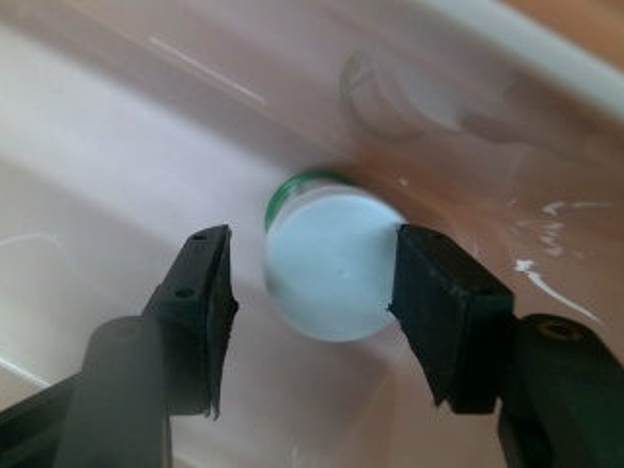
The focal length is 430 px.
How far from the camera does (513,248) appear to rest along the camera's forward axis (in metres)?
0.169

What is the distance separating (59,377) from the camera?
6.77 inches

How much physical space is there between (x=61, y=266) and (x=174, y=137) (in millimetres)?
71

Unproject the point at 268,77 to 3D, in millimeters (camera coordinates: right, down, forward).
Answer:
(-16, -57, 154)

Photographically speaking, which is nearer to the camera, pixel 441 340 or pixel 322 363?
pixel 441 340

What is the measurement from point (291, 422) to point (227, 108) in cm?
13.2

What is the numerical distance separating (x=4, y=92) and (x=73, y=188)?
0.044 metres

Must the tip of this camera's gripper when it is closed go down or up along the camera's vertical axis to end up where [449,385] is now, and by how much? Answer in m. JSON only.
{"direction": "down", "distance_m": 0.021}

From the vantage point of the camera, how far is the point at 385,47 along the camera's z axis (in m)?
0.152

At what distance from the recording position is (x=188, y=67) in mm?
153

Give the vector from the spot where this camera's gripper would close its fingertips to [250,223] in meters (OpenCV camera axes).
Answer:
(-0.023, -0.011, 0.052)

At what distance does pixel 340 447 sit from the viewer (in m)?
0.183

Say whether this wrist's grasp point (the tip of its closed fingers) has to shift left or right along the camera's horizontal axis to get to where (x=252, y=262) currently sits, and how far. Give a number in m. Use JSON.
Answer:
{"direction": "left", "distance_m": 0.023}

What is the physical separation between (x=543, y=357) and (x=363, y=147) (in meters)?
0.108

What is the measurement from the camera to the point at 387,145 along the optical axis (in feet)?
0.521

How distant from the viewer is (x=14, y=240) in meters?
0.162

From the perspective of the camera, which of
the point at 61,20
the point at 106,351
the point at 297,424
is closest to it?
the point at 106,351

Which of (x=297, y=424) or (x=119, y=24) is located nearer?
(x=119, y=24)

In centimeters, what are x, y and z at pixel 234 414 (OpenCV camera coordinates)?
(-3.3, 7.7, 17.9)

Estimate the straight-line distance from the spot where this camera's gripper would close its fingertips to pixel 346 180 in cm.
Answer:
5.8

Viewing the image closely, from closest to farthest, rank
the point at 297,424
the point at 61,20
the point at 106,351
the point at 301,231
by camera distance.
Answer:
the point at 106,351 < the point at 301,231 < the point at 61,20 < the point at 297,424

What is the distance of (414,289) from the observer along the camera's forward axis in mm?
93

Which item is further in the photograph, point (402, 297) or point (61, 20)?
point (61, 20)

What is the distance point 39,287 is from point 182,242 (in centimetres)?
6.3

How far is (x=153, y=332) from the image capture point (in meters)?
0.068

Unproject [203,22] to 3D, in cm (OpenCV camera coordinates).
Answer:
(-3.9, -7.6, 14.9)

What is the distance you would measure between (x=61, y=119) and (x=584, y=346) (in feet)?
0.571
